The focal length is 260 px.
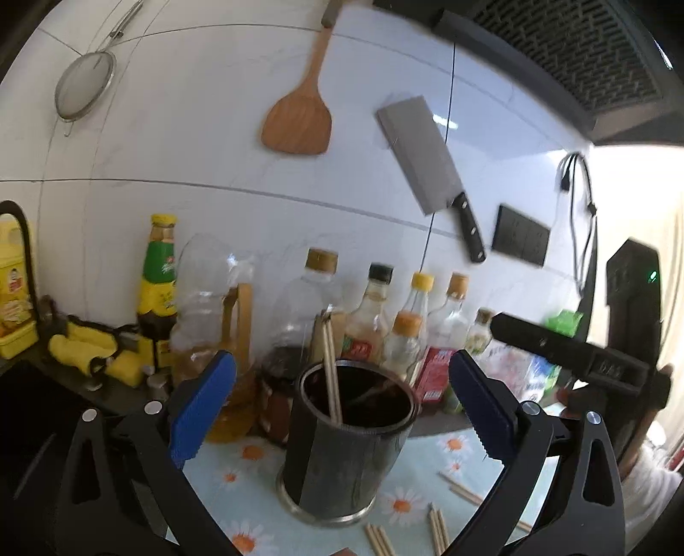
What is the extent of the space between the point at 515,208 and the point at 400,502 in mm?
515

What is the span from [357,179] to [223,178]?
0.19 meters

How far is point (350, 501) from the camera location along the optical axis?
0.18 m

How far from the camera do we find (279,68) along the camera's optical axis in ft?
0.97

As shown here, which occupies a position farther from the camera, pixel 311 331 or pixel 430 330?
pixel 430 330

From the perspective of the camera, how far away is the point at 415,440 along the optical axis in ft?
1.12

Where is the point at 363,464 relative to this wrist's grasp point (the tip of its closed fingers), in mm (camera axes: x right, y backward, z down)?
(17, -35, 108)

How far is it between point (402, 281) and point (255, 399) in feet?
0.91

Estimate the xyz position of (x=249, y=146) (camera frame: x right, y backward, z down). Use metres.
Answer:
(-0.128, -0.321, -0.184)

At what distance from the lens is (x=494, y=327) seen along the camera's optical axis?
14.6 cm

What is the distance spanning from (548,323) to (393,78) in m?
0.61

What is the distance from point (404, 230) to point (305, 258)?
153 mm

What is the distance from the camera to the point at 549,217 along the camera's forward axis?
0.43 metres

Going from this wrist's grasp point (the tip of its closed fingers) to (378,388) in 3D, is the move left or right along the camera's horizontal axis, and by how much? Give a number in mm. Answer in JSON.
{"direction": "right", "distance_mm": 37}

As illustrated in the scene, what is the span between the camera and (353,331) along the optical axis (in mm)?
344

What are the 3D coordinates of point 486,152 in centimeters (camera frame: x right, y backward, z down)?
(25.7, -37.6, -22.3)

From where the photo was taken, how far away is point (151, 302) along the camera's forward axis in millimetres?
277

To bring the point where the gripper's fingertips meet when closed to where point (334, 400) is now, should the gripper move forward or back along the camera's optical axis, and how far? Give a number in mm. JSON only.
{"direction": "forward", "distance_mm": 90}

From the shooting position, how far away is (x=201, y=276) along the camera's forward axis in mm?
339

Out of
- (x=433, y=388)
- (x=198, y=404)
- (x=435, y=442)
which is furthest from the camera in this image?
(x=433, y=388)

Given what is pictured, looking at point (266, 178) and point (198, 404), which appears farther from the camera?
point (266, 178)

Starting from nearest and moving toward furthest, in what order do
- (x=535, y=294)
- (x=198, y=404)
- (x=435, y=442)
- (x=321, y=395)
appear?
(x=198, y=404) < (x=321, y=395) < (x=435, y=442) < (x=535, y=294)

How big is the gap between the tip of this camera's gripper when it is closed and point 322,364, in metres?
0.11

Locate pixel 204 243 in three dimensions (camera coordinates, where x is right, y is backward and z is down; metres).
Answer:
(-0.195, -0.341, -0.050)

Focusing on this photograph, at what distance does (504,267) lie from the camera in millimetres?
435

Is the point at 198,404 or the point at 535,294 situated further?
the point at 535,294

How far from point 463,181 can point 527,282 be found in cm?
26.4
